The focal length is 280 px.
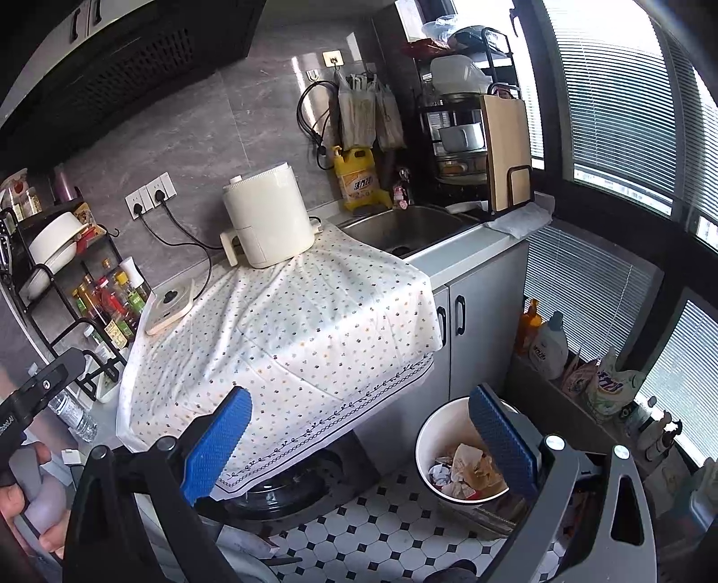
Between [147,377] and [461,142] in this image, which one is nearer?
[147,377]

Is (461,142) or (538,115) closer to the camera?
(538,115)

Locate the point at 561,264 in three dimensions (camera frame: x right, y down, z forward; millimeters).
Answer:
(667, -141, 722)

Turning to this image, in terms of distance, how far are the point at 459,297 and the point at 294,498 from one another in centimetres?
80.1

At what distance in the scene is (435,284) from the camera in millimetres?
544

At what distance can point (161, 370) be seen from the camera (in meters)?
0.49

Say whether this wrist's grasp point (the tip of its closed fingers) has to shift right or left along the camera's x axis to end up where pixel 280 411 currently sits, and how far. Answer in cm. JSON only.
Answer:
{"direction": "left", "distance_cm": 15.2}

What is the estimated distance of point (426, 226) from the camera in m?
0.86

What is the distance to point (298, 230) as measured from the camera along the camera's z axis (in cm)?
71.4

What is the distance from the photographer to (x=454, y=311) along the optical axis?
0.63 metres

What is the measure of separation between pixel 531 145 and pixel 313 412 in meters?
0.91

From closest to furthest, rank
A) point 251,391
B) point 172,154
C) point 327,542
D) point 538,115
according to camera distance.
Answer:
point 251,391
point 538,115
point 172,154
point 327,542

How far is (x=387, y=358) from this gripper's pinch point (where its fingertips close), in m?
0.44

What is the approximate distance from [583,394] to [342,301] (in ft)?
2.89

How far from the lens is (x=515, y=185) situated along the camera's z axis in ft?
1.93

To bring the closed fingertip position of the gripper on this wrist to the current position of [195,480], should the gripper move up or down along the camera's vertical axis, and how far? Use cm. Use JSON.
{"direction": "down", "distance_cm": 1.8}

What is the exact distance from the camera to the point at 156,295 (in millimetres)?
780

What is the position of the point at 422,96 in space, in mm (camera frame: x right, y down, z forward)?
(203, -677, 677)

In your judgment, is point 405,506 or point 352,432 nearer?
point 352,432

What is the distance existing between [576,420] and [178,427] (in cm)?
119.0

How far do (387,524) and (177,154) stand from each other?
156.3 cm

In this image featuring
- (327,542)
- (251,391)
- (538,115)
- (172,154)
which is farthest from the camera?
(327,542)

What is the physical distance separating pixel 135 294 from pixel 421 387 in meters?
0.94

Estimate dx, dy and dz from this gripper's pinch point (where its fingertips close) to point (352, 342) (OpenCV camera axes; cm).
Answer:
(-1.1, 2.7, 37.0)

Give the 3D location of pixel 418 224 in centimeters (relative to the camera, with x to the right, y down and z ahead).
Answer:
(20.0, -27.7, 87.5)

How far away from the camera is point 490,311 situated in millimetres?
717

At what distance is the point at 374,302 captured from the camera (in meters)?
0.50
